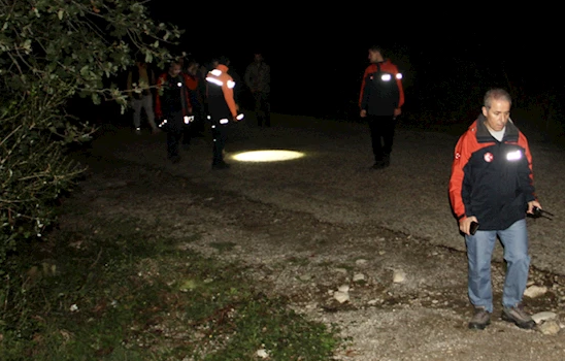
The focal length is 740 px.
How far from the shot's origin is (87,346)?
5.75m

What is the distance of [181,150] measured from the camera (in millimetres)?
14720

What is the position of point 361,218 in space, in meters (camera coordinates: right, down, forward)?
(0.94, 0.45, 8.76)

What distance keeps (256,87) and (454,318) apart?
13348 mm

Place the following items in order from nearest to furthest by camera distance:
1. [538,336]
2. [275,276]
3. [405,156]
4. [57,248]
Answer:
[538,336] → [275,276] → [57,248] → [405,156]

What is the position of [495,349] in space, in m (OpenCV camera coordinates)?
(1.48, 1.18, 5.10)

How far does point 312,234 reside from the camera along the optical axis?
824 cm

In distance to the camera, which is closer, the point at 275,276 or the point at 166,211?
the point at 275,276

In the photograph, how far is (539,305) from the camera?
590cm

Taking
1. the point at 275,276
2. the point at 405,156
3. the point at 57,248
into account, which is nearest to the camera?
the point at 275,276

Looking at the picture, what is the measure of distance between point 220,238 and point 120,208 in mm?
2284

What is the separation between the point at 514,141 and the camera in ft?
17.4

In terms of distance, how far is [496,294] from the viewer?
6.20 metres

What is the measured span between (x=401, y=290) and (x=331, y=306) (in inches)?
26.4

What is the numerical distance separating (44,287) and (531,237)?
490 centimetres

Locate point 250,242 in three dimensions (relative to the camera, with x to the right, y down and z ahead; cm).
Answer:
(-35, 68, 808)

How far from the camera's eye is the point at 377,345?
5.36 meters

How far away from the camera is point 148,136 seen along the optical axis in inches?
687

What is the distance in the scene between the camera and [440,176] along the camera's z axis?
1092 centimetres

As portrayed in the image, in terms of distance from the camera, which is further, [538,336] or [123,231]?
[123,231]

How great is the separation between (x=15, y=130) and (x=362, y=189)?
6167 millimetres

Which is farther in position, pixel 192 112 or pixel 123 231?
pixel 192 112

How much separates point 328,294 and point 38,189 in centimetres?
259
